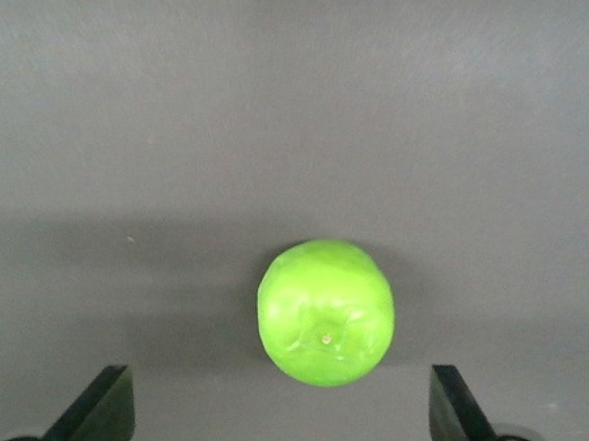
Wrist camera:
Depth estimate for the apple near [327, 310], please. Tell me briefly.
Answer: I'd estimate 25.7 cm.
I need to know which is nearer the camera, pixel [106, 423] or pixel [397, 285]. Tell me briefly.
Answer: pixel [106, 423]
What's the depth to pixel [54, 128]? Tell me briefly.
Answer: Close to 30.4 cm.
How far do you reckon pixel [329, 183] is from the apple near [327, 310]? Tell me briefly.
Answer: It comes to 8.3 cm.
Looking at this photo, what's the depth of pixel [121, 264]? Tell me briefly.
Answer: 32.0 cm, roughly.
How far does pixel [267, 54] lie from the point of view of this shot? Tell me briefly.
Answer: That's 29.1 cm.
depth of pixel [422, 17]
Tell me briefly.
Answer: 28.3 cm from the camera.
